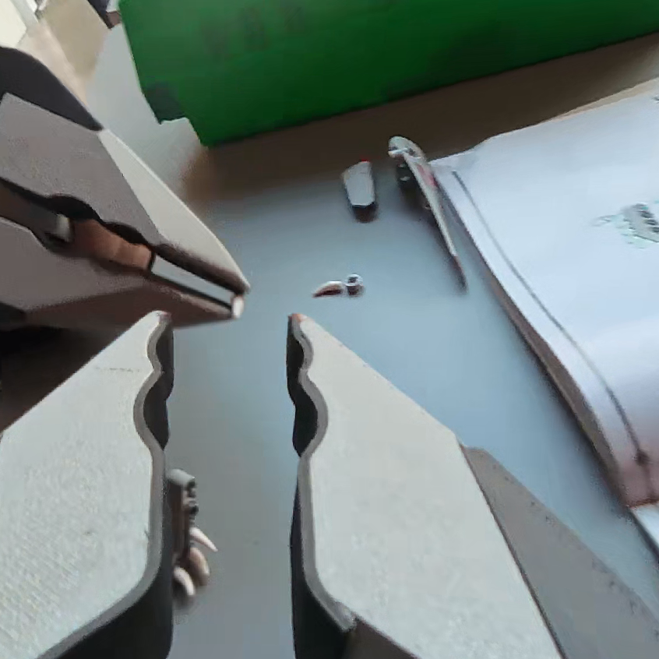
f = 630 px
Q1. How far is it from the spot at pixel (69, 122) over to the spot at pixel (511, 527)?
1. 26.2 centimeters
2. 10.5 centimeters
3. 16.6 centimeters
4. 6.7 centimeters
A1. 3

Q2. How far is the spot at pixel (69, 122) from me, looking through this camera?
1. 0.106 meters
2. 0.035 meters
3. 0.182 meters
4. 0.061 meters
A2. 3

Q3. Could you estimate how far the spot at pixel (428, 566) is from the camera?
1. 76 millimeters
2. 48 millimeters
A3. 1

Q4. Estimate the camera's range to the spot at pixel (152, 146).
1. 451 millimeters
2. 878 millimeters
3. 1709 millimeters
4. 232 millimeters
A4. 1

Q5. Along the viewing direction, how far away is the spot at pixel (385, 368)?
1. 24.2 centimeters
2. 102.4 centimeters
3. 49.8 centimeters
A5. 1

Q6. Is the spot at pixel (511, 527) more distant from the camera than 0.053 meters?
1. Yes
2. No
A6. 1

